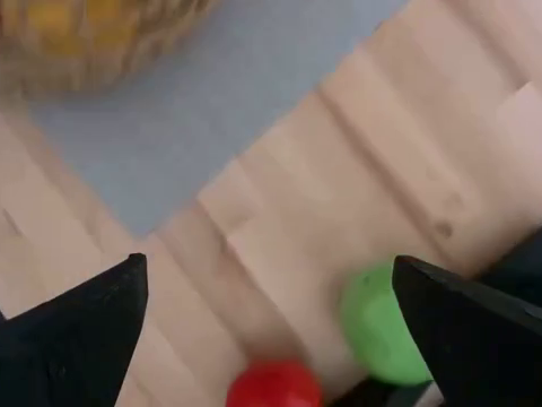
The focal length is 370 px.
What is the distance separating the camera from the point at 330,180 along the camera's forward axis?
11.95 inches

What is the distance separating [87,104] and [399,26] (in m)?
0.27

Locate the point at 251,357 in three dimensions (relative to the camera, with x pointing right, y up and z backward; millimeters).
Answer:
(-17, -127, -300)

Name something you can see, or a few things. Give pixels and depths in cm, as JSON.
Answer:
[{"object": "green fruit", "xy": [379, 322], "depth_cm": 24.2}]

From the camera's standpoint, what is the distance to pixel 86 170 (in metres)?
0.29

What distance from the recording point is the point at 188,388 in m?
0.30

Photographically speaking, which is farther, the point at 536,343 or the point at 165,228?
the point at 165,228

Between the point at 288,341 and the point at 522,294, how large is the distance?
0.568 ft

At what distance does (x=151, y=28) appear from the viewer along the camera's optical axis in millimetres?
228

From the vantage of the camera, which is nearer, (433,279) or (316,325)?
(433,279)

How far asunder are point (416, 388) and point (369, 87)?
239 millimetres

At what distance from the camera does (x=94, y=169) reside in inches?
11.58

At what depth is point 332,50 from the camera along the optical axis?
0.30 meters

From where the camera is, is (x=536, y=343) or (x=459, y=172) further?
(x=459, y=172)

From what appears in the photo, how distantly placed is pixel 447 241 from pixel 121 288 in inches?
11.37

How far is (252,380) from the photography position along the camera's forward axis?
0.853 ft

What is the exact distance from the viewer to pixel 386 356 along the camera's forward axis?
0.790ft

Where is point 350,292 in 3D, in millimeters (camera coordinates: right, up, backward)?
(56, -63, -264)
